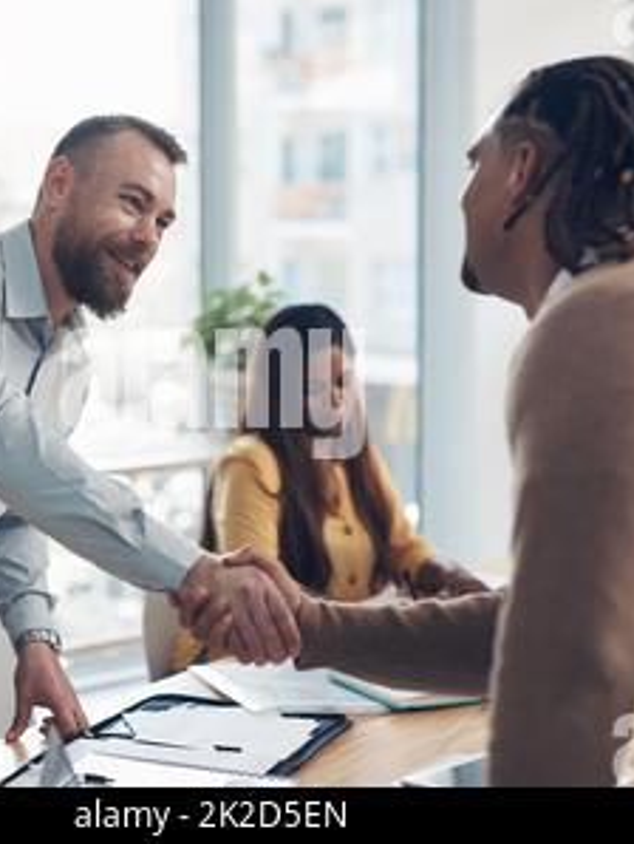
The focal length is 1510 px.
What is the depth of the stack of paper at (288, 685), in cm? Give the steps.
Opposite edges: (188, 668), (388, 712)
Physical size ≈ 29.3 cm
Size in pixels = √((388 − 188)² + (712 − 668)²) = 205 px
Distance from the camera = focal length × physical size ÷ size in pixels = 1510 × 29.3 ÷ 205 = 215.8 cm
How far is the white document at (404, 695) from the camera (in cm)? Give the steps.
Opposite edges: (330, 676), (480, 702)
Physical size ≈ 21.5 cm
Size in pixels = √((480 − 330)² + (702 − 676)²) = 152 px
Distance from the camera = focal length × physical size ÷ size in pixels = 1510 × 21.5 ÷ 152 = 213.6 cm
